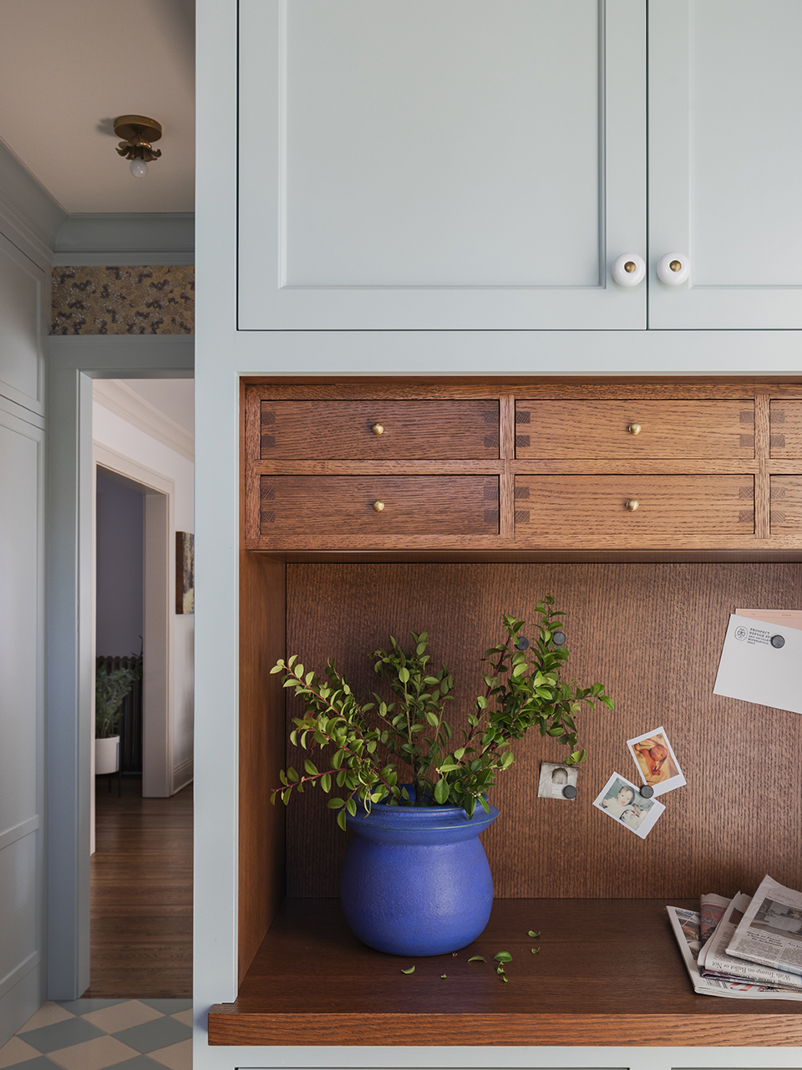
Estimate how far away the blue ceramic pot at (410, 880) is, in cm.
113.3
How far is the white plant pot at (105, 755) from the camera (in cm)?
646.5
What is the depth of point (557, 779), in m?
1.402
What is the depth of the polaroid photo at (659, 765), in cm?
140.1
